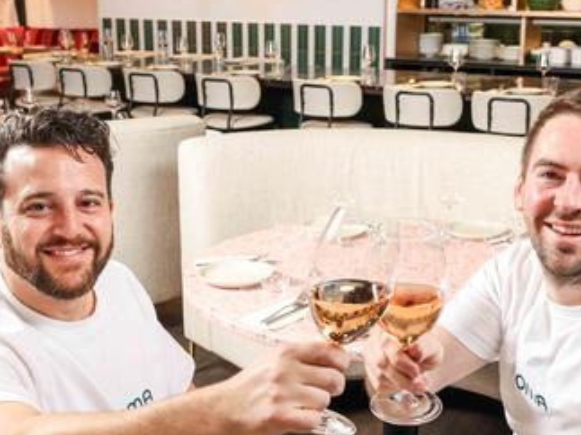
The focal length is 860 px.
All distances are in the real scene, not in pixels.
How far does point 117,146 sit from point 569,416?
263cm

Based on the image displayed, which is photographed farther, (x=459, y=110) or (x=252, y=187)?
(x=459, y=110)

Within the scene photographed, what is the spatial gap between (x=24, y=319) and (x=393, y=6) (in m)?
8.25

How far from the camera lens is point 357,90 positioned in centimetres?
607

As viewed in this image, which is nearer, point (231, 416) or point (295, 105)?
point (231, 416)

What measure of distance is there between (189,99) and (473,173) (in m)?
4.41

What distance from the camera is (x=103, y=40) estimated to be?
33.7 feet

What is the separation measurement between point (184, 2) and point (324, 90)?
5.08 metres

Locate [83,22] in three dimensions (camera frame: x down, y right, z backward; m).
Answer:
(-3.03, -3.20, -13.64)

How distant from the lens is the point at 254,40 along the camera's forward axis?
10159 millimetres

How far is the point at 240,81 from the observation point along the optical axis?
6.57 meters

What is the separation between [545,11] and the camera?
27.3ft

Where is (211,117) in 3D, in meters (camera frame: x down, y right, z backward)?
(-0.79, -0.62, -6.84)

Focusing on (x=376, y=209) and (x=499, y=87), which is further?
(x=499, y=87)

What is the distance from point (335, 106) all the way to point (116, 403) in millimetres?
4902

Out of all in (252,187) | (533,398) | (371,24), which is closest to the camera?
(533,398)

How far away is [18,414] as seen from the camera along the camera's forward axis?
916 mm

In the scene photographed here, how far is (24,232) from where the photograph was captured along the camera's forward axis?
1306 mm

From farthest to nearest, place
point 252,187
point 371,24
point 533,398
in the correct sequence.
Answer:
point 371,24
point 252,187
point 533,398

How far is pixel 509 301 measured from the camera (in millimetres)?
1644

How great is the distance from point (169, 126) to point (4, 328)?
2845 millimetres

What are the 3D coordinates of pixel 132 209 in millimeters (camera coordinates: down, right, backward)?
(-36, -714, -3946)

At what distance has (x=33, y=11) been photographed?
1371 centimetres
